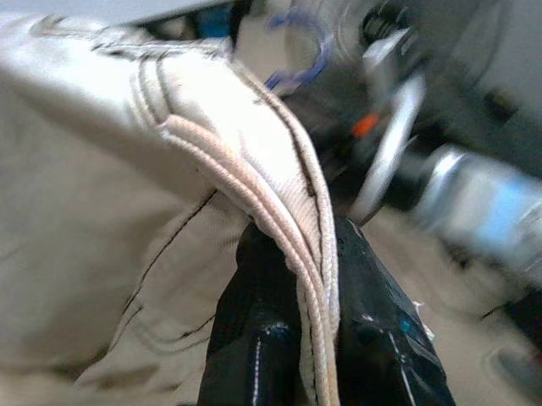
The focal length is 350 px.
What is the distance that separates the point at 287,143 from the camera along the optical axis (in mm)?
71

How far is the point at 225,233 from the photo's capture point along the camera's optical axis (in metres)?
0.097

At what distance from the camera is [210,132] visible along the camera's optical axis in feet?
0.224

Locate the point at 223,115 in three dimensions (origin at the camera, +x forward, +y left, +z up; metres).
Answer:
(0.072, 0.010, 0.019)

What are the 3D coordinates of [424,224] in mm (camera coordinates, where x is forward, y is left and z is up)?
(251, -113, -16)

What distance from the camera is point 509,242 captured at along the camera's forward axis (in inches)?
9.11

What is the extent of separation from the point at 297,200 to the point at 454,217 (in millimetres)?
220

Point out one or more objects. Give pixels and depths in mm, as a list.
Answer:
- garment (279,194): 62 mm

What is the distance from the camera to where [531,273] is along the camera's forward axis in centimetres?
23.5

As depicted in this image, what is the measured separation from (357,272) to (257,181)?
0.024 m

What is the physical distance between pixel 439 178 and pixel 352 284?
209 mm

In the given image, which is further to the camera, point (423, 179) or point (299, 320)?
point (423, 179)

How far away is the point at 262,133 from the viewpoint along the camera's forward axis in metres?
0.071

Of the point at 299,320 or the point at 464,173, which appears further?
the point at 464,173

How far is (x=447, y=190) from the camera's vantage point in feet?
0.788

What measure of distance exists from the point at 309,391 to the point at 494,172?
235 mm

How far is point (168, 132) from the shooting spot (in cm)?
7.0
